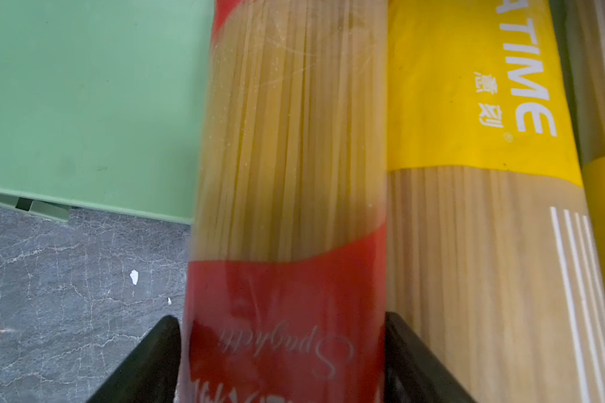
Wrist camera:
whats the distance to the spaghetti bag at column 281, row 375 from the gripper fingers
0.6 in

